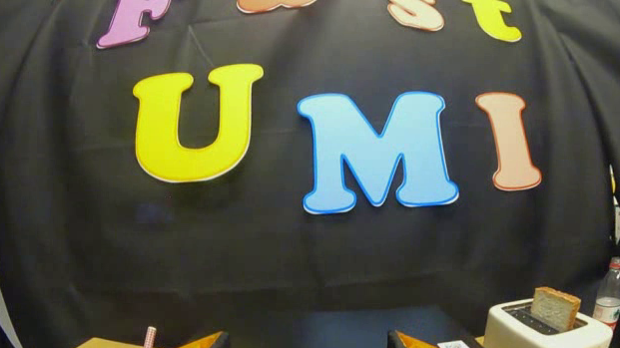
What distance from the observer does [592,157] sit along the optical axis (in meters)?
0.686

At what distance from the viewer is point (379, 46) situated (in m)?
0.793

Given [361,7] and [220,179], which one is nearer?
[220,179]

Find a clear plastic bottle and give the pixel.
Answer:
(609, 294)

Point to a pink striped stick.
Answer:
(148, 344)

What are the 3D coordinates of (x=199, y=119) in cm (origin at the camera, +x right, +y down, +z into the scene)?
(-25.6, -15.1, 72.4)

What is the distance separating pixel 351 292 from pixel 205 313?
0.327 metres

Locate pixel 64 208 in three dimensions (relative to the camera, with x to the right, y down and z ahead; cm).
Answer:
(-61.5, 7.6, 64.7)

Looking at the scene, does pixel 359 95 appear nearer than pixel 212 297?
No

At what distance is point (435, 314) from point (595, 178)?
75.4 centimetres

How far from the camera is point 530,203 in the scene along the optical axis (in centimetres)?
71.1

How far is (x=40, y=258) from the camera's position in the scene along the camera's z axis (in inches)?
23.72

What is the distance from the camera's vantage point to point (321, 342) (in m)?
0.311

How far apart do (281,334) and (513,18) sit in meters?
1.262

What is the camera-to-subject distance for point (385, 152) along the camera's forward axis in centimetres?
71.5

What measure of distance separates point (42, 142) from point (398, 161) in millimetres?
942

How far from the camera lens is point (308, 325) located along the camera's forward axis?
0.364 m

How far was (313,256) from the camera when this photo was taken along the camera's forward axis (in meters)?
0.664
